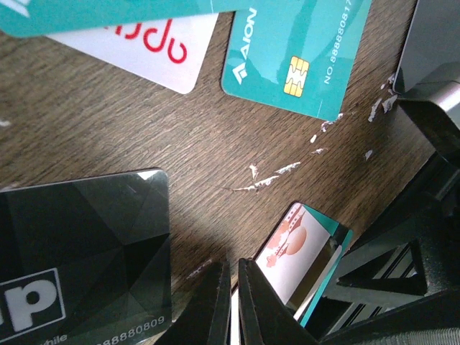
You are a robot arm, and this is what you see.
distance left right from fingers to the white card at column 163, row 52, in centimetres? 1.6 left
